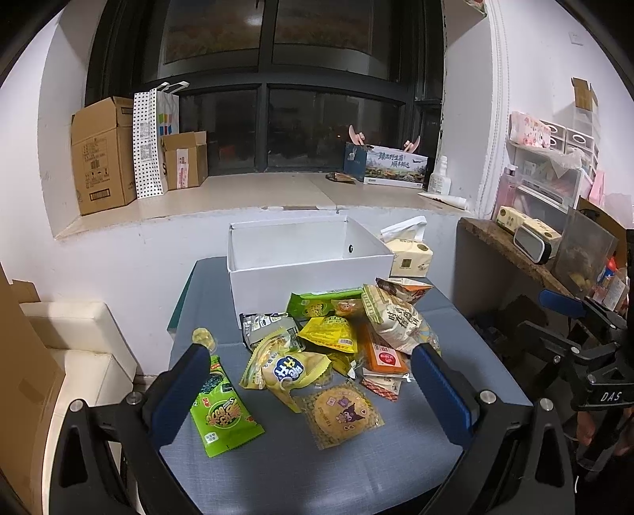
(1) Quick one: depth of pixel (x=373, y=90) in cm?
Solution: 89.0
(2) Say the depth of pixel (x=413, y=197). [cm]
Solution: 82.1
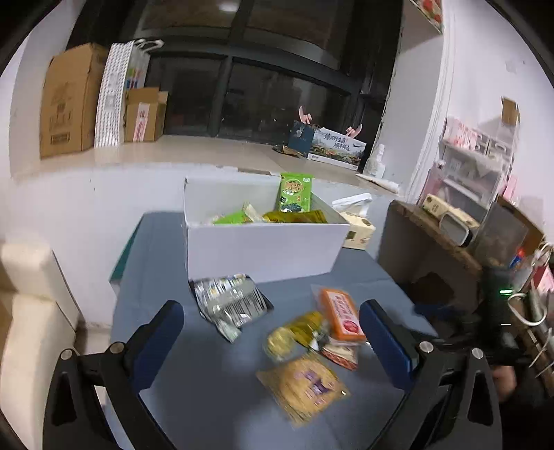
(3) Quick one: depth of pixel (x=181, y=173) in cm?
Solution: 46.8
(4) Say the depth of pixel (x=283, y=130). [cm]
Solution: 101.8
